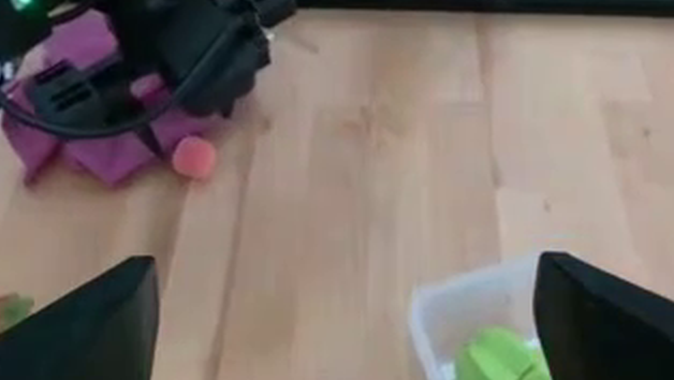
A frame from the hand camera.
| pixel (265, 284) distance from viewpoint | 486 mm. |
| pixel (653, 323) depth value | 82 mm. |
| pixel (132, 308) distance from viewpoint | 89 mm. |
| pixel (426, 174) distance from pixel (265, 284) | 155 mm. |
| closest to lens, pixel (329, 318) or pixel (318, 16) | Pixel (329, 318). |
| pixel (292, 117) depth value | 583 mm. |
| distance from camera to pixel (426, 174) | 548 mm. |
